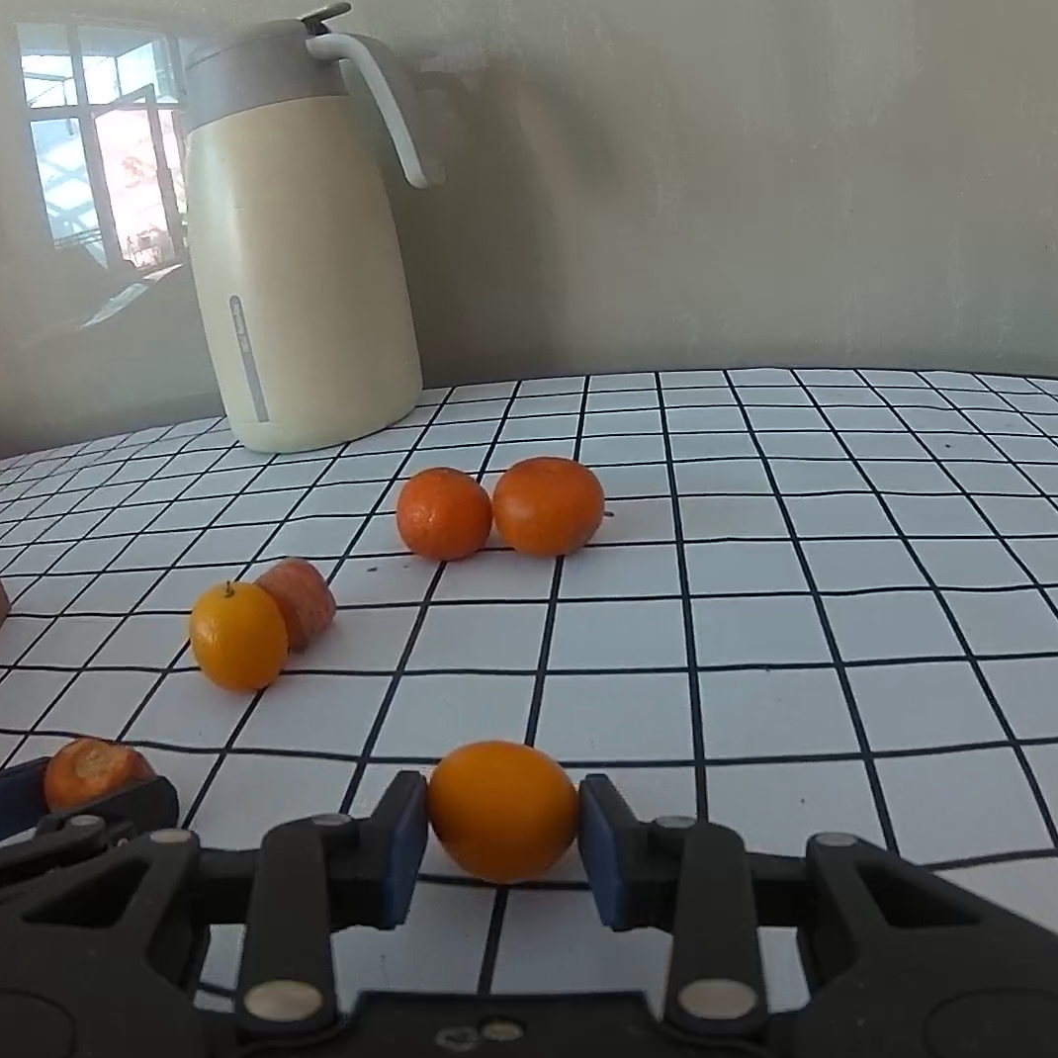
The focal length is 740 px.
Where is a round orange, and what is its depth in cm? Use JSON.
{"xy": [546, 499], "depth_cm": 27.5}
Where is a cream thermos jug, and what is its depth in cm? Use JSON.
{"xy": [293, 245], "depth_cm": 37.4}
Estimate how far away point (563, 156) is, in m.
0.442
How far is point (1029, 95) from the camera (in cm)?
33.5
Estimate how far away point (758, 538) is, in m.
0.286
